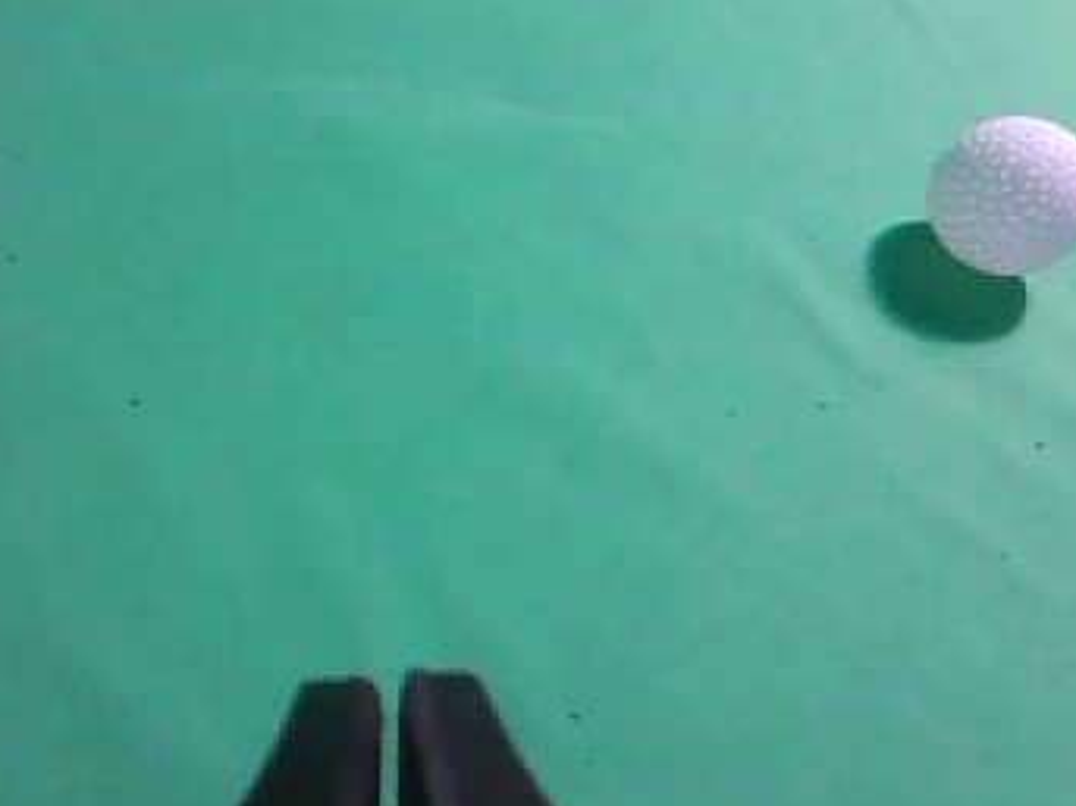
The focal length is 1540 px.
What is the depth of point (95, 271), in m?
0.325
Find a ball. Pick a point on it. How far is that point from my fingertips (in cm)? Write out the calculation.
Where the fingertips would meet: pixel (402, 796), depth ≈ 12.0 cm
Ball: pixel (1017, 183), depth ≈ 37.3 cm
Ahead = object depth - fingertip depth = 37.3 - 12.0 = 25.3 cm
Right of the fingertips ≈ 15.3 cm
Down from the fingertips ≈ -8.1 cm
Straight-line distance = √(ahead² + right² + down²) = √(25.3² + 15.3² + (-8.1)²) = 30.7 cm
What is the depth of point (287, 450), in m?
0.303
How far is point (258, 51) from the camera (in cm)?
39.4
